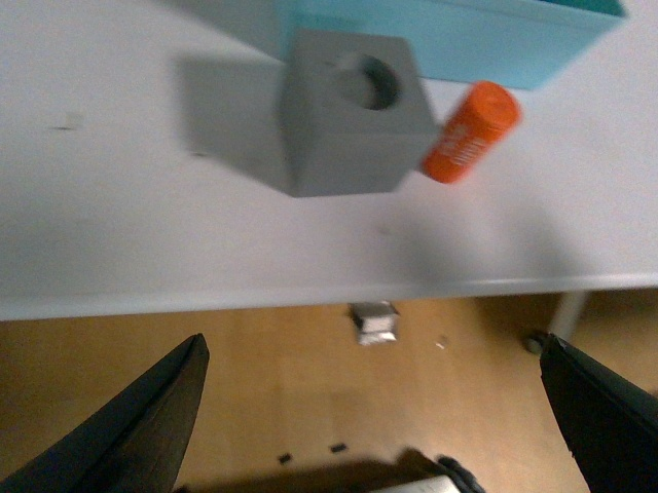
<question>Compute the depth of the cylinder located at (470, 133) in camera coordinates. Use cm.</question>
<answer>About 30.8 centimeters.</answer>
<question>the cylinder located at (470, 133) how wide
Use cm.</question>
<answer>roughly 4.0 centimeters</answer>
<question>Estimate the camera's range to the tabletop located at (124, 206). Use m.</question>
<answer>It's about 0.281 meters away.</answer>
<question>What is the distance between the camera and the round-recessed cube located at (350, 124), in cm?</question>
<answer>The camera is 25.7 centimeters from the round-recessed cube located at (350, 124).</answer>
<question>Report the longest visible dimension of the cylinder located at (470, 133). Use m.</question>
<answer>That's around 0.087 meters.</answer>
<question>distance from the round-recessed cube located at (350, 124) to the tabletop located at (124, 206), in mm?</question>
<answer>163 millimeters or so.</answer>
